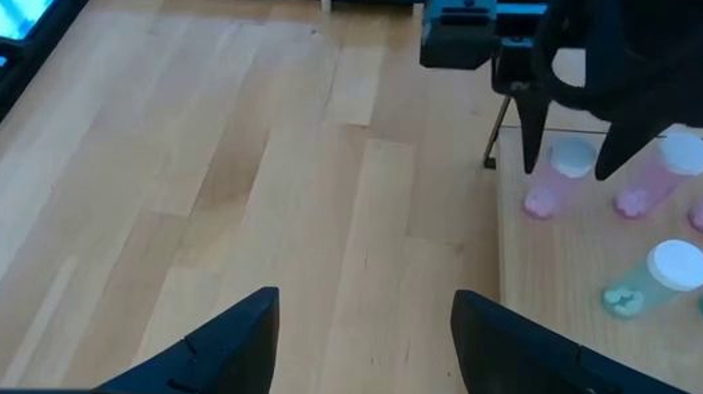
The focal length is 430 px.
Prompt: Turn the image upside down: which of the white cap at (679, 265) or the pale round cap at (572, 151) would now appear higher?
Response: the white cap

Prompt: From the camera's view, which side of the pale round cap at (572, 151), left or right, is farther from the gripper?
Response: right

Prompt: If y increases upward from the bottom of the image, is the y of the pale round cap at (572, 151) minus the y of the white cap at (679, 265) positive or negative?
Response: positive

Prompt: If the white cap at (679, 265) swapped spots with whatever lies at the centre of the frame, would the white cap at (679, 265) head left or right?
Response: left

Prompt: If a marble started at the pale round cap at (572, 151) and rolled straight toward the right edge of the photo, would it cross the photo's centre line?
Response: no

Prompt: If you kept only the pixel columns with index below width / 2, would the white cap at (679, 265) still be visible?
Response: no

